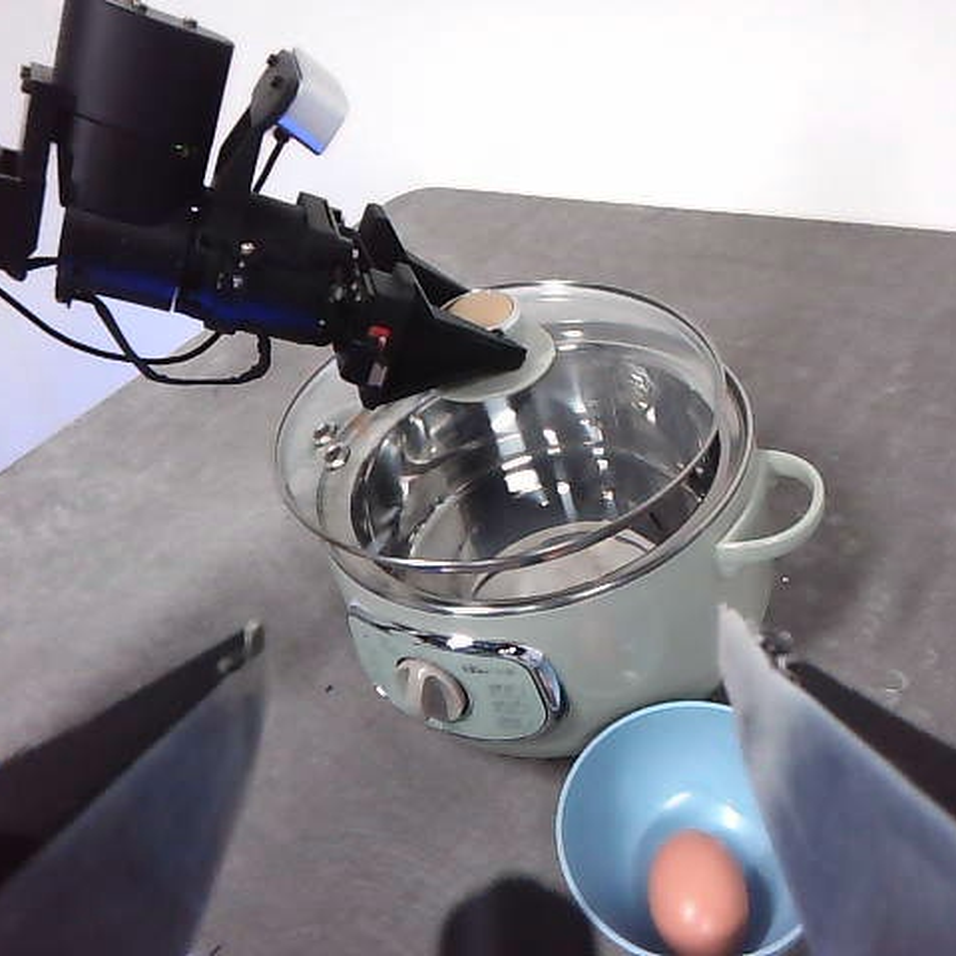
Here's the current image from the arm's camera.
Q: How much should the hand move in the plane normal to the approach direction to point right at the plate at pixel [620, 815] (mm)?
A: Right: 56 millimeters, down: 233 millimeters
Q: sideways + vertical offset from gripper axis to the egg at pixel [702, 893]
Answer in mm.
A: Right: 84 millimeters, down: 229 millimeters
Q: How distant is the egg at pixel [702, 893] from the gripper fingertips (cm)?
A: 30.1 centimeters
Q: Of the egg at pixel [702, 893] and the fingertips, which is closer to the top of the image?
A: The fingertips
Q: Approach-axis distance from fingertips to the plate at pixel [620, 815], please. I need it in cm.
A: 22.5 centimeters
